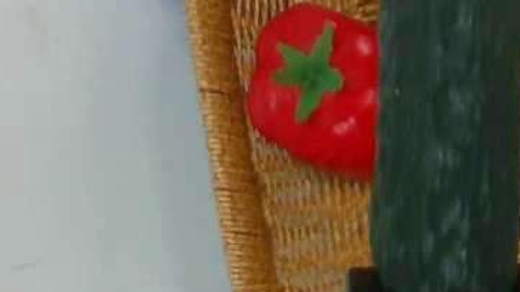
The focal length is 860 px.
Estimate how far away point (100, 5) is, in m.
0.525
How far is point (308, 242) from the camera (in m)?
0.407
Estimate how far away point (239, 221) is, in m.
0.390
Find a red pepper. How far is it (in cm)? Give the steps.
Position in the image: (314, 99)
Edge pixels: (305, 160), (332, 11)
Size in pixels = √((332 − 305)² + (160 − 11)²) = 151 px
Physical size ≈ 6.4 cm
Depth = focal length × physical size ÷ size in pixels = 860 × 6.4 ÷ 151 = 36.5 cm
